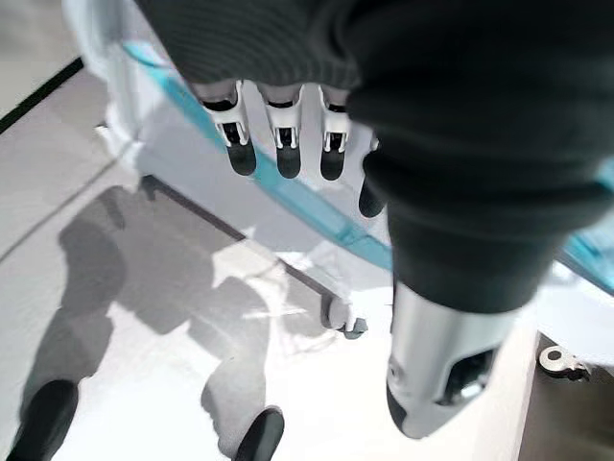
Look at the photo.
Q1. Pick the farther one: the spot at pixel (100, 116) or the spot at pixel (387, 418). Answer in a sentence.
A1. I think the spot at pixel (387, 418).

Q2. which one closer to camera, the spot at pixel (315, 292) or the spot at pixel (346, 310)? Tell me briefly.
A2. the spot at pixel (346, 310)

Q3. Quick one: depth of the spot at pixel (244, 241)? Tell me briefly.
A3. 68.4 cm, roughly.

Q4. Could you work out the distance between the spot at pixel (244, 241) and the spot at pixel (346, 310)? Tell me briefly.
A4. Around 28.2 cm, point to point.

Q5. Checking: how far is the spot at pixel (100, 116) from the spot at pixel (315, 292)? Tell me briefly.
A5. Estimated: 59.9 cm.

